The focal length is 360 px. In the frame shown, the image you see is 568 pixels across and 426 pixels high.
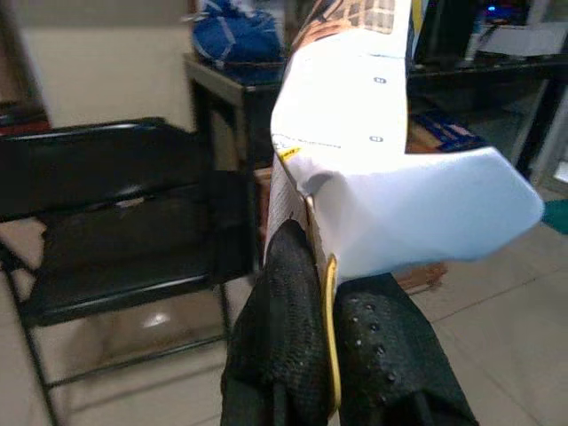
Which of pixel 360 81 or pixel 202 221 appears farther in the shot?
pixel 202 221

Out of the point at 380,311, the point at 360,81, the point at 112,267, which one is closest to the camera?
the point at 380,311

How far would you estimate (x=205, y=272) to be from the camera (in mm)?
793

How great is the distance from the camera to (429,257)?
0.069 meters

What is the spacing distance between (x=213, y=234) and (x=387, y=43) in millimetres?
738

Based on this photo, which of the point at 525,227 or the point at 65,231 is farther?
the point at 65,231

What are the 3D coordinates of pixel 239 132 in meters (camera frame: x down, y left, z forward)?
(-0.216, 0.129, 0.985)

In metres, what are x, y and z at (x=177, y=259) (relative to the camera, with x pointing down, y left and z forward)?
(0.106, 0.245, 0.812)

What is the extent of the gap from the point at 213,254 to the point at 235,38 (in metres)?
0.707

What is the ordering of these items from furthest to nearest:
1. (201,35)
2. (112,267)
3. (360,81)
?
(201,35) > (112,267) > (360,81)

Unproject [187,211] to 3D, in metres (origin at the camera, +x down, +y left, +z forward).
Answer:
(-0.001, 0.256, 0.939)

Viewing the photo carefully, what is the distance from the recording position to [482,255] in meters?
0.077

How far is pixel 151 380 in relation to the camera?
3.043 ft

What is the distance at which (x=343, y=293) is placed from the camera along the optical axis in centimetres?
6.3

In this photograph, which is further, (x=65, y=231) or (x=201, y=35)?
(x=201, y=35)

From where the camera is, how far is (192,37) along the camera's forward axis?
1.190 meters

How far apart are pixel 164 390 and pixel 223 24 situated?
1070 millimetres

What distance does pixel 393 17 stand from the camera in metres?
0.107

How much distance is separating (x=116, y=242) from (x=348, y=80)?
86.4 cm

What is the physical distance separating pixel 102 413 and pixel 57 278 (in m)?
0.354

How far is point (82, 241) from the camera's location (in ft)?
2.802

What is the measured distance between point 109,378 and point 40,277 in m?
0.335

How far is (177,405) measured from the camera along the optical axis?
879 millimetres
